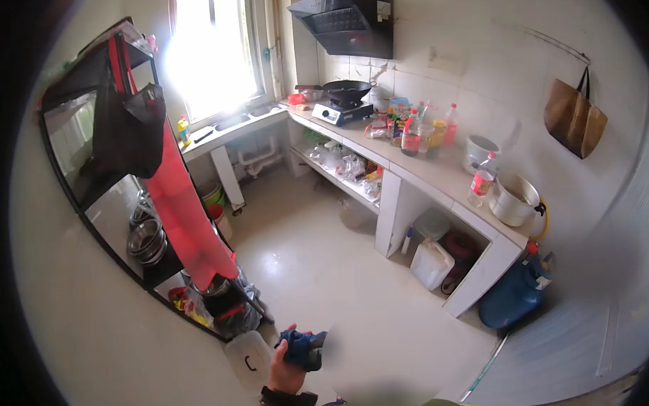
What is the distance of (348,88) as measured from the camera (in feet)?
4.81

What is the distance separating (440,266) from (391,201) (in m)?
0.50

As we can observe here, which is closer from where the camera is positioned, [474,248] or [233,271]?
[233,271]

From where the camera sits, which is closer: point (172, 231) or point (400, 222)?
point (172, 231)

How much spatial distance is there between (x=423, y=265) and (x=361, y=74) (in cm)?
150.4

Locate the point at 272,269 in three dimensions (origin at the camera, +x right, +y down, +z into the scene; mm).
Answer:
(-415, 516, 1640)

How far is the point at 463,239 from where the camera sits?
1220mm

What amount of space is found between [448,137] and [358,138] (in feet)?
1.81

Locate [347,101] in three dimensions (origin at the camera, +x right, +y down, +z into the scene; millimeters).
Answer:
(153, -736, 1472)

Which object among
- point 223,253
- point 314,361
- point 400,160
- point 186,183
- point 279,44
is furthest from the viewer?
point 279,44

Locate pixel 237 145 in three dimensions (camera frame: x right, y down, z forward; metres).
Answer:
(-0.857, -0.562, 1.990)

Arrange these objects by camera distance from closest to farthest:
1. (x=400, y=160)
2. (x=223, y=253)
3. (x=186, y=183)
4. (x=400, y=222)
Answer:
(x=186, y=183), (x=223, y=253), (x=400, y=160), (x=400, y=222)

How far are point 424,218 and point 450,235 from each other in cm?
22.9

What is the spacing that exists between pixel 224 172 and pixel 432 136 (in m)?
1.70

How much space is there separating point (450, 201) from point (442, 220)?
58.8 cm

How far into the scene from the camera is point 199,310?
810 millimetres

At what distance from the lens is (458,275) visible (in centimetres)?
136.3

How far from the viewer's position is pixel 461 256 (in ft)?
4.18

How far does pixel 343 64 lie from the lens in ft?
5.36

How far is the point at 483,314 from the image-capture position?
98.0cm

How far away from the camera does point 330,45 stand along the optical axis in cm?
143.5

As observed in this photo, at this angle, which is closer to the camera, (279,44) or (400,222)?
(400,222)

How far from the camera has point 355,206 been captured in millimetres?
1747
